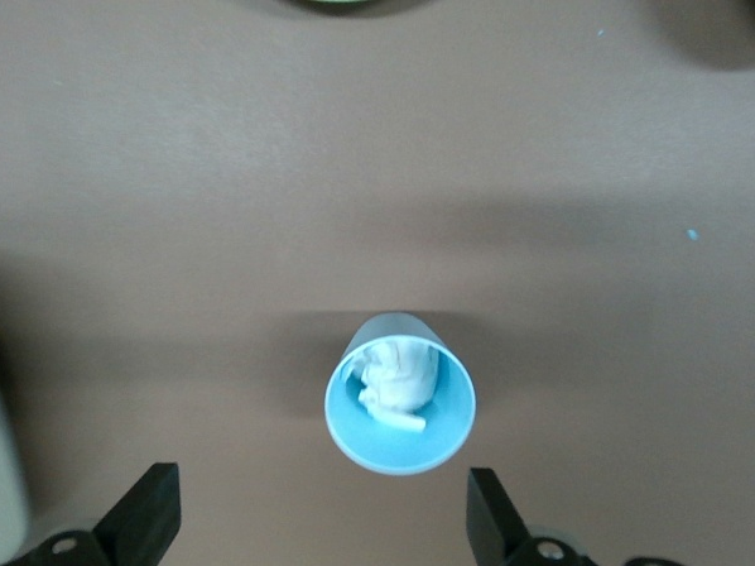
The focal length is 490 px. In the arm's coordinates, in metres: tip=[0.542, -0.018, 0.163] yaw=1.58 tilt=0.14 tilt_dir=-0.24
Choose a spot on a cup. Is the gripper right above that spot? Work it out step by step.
Cup: at (385, 449)
Where the gripper would land: (344, 369)
Gap right in the image ≈ 0.024 m
Gap up in the image ≈ -0.042 m
Image right, in the arm's axes = (cos(yaw), sin(yaw)) = (cos(1.58), sin(1.58)) = (-0.009, 1.000)
Image up, in the arm's axes = (-sin(yaw), cos(yaw)) = (-1.000, -0.009)
Move = gap right × image right + gap up × image up = 0.024 × (-0.009, 1.000) + (-0.042) × (-1.000, -0.009) = (0.042, 0.024) m
Target = tip + move = (0.542, -0.018) + (0.042, 0.024) = (0.584, 0.006) m
Length of the move = √(0.042² + 0.024²) = 0.048 m
Lined up (within 0.02 m)? 0.048 ≥ 0.02, so no
